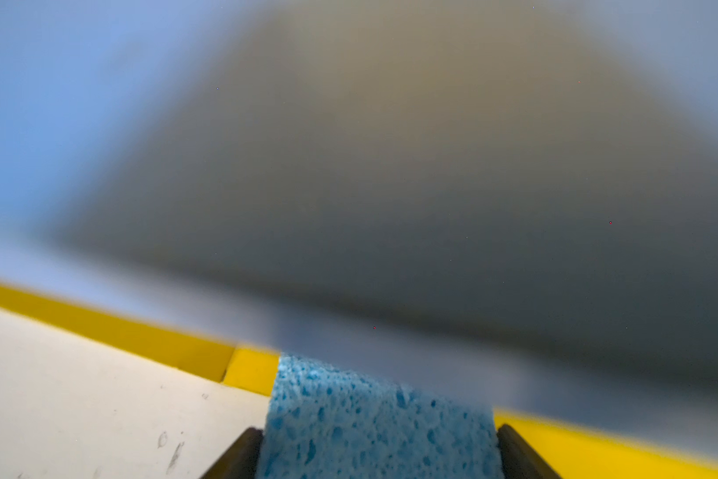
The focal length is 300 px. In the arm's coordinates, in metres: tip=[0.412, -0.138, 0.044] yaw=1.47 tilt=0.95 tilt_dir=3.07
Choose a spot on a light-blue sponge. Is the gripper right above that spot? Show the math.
Light-blue sponge: pixel (371, 448)
Where the gripper would land: (377, 425)
Offset right in the image ≈ 0.000 m
Offset up in the image ≈ -0.005 m
Image right, in the arm's axes = (cos(yaw), sin(yaw)) = (cos(1.47), sin(1.47)) = (0.101, 0.995)
Image up, in the arm's axes = (-sin(yaw), cos(yaw)) = (-0.995, 0.101)
Move = offset right · image right + offset up · image up = 0.000 · (0.101, 0.995) + (-0.005) · (-0.995, 0.101) = (0.005, -0.001) m
Target = tip + move = (0.412, -0.138) + (0.005, -0.001) = (0.417, -0.139) m
Length of the move = √(0.005² + (-0.001)²) = 0.005 m
Lined up (within 0.02 m)? 0.005 < 0.02, so yes
